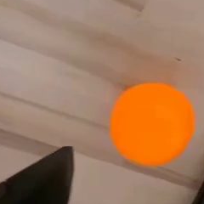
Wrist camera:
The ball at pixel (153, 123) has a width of five centimetres.
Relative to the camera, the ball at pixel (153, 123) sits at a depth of sixteen centimetres.
